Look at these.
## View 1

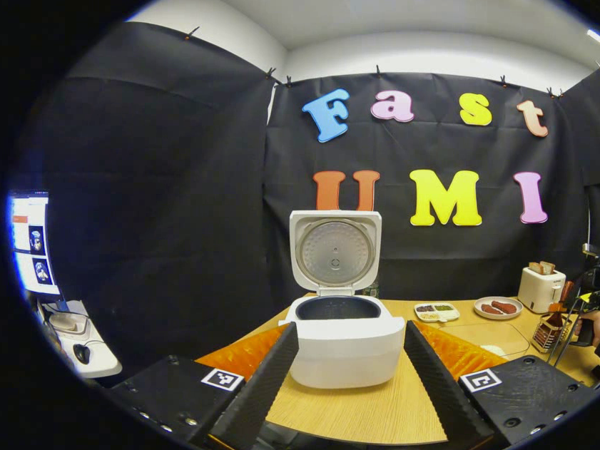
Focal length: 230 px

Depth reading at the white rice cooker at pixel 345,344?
approx. 31.2 cm

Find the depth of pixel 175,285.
approx. 77.6 cm

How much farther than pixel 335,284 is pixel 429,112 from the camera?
approx. 31.6 cm

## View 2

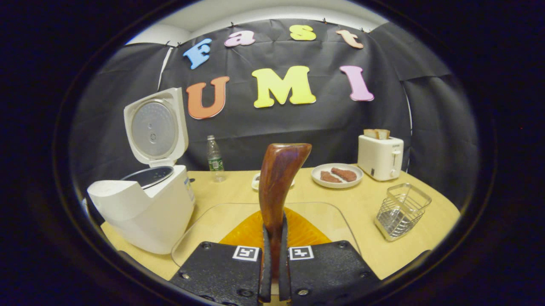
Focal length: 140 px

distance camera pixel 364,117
approx. 64.1 cm

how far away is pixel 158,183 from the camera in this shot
approx. 18.0 cm

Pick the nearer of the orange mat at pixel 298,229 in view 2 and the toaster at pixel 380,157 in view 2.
the orange mat

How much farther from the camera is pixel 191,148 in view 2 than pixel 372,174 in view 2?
approx. 34.5 cm

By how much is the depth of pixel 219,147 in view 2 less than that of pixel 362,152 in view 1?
27.1 cm

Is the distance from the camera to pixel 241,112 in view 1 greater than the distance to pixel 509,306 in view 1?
yes

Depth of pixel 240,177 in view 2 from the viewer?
approx. 60.7 cm

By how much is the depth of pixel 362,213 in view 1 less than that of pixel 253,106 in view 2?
17.8 cm

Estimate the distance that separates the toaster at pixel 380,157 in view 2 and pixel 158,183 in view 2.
approx. 62.0 cm

